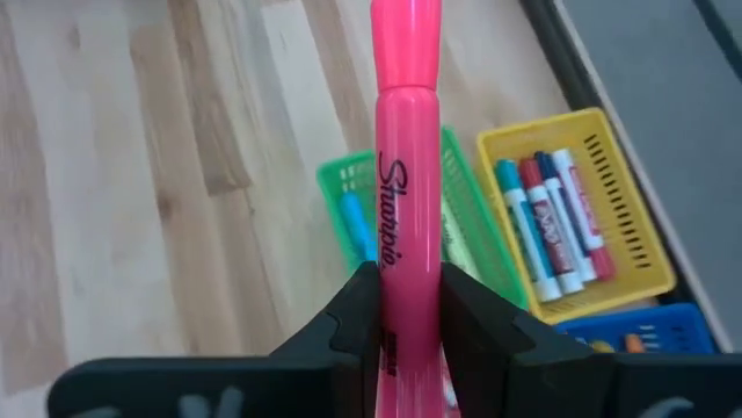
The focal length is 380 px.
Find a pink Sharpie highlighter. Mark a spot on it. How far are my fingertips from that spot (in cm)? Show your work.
Where the fingertips would meet: pixel (408, 275), depth ≈ 10.9 cm
Pink Sharpie highlighter: pixel (406, 19), depth ≈ 9.0 cm
Ahead = object depth - fingertip depth = 9.0 - 10.9 = -1.9 cm
Right of the fingertips ≈ -0.2 cm
Down from the fingertips ≈ -6.5 cm
Distance = √(ahead² + right² + down²) = √((-1.9)² + (-0.2)² + (-6.5)²) = 6.8 cm
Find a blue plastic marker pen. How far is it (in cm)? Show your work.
Location: (506, 170)
Edge pixels: (501, 160), (551, 300)
Apparent size = √((551 - 501)² + (300 - 160)²) = 149 px
Real size ≈ 11.9 cm
Distance = focal length × real size / apparent size = 380 × 11.9 / 149 = 30.3 cm
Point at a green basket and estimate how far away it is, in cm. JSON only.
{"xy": [346, 174], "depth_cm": 30.4}
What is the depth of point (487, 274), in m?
0.302
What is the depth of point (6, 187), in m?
0.324
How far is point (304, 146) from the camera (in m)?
0.349
